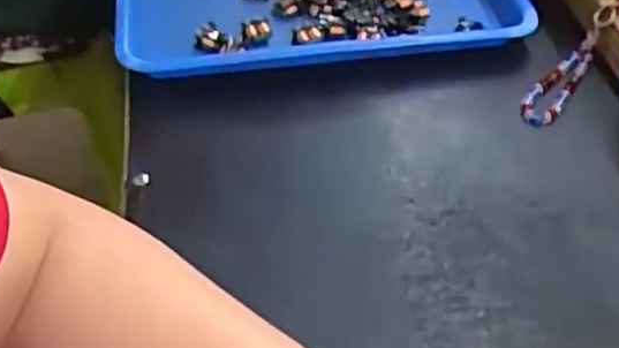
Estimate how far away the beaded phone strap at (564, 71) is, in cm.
59.0
